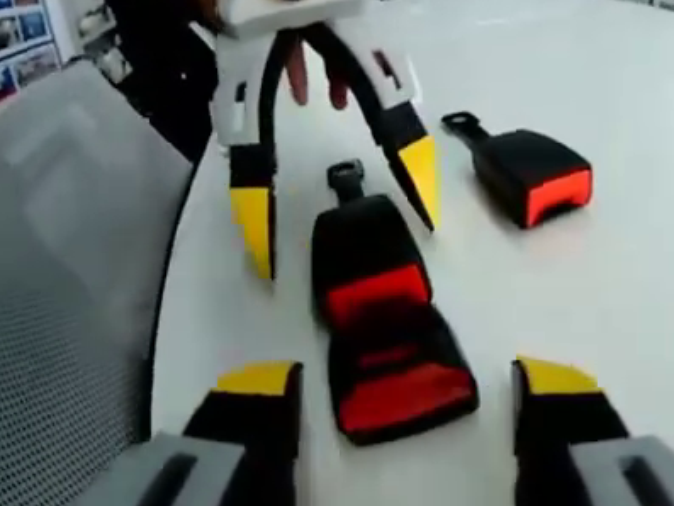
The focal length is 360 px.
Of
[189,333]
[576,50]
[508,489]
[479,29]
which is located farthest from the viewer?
[479,29]

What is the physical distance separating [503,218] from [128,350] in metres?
0.242

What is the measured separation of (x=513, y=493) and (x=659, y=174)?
218 millimetres

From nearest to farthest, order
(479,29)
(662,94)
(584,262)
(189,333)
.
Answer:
(584,262) → (189,333) → (662,94) → (479,29)

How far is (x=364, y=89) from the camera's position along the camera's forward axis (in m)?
0.174

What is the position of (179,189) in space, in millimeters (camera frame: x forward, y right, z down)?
(347, -167, -61)

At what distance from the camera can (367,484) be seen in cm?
11.5

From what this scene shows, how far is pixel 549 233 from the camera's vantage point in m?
0.168

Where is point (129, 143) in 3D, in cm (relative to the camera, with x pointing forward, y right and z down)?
(30.5, -21.3, -10.0)

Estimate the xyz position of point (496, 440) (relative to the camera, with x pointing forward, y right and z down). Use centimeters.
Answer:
(11.0, 5.5, 7.2)

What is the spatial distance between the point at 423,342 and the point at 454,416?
3.0 cm

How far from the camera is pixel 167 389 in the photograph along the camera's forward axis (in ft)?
0.563

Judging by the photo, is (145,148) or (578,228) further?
(145,148)

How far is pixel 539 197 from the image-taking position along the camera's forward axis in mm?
159

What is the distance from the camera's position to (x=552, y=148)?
171 millimetres

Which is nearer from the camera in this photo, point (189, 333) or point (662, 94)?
point (189, 333)

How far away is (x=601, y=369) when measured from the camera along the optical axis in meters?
0.110

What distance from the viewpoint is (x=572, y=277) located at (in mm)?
145

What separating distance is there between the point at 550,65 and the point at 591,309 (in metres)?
0.353

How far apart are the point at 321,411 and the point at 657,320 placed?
0.154 metres

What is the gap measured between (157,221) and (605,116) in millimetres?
405

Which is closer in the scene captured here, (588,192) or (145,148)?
(588,192)

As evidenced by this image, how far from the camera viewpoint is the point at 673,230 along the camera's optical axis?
0.134 meters
